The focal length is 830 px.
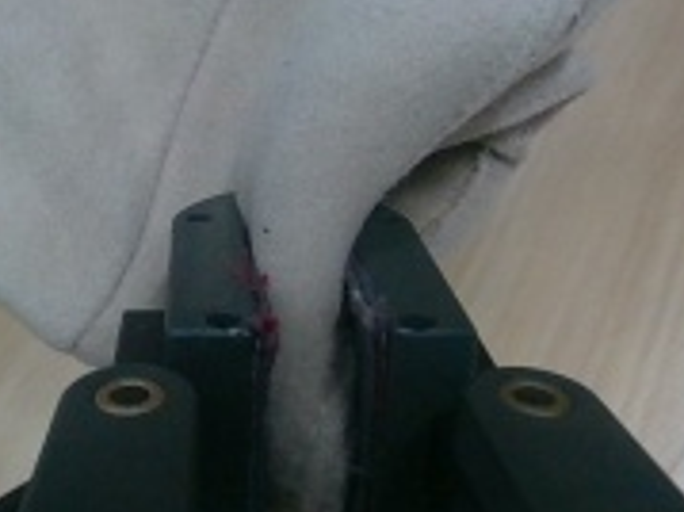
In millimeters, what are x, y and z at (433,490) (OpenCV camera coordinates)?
(8, 22, 81)

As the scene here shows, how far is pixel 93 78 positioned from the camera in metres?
0.119

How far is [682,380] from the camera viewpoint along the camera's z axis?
19.5 centimetres

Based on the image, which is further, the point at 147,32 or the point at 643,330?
the point at 643,330

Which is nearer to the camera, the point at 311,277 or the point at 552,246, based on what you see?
the point at 311,277

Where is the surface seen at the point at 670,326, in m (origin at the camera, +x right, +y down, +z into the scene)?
(0.072, 0.016, 0.200)

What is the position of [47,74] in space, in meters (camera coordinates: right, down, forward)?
(-0.044, -0.027, 0.120)

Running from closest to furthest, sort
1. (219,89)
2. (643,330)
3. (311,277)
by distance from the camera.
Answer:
1. (311,277)
2. (219,89)
3. (643,330)

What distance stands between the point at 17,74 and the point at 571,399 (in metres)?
0.091

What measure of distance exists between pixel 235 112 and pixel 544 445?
6.3 centimetres

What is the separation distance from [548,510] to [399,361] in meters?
0.019

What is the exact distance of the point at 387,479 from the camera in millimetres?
81

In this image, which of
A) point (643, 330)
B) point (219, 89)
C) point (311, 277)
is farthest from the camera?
point (643, 330)

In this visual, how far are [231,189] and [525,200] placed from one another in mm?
124

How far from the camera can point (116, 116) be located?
0.116m

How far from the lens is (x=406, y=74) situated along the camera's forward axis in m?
0.099

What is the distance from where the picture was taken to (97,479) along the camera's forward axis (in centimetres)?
5.9

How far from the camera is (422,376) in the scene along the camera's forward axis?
7.8 centimetres

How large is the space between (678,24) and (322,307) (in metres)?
0.176

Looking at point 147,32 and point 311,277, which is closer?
point 311,277

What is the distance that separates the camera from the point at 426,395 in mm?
78

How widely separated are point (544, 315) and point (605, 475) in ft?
0.463

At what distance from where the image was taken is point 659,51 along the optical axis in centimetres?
22.8
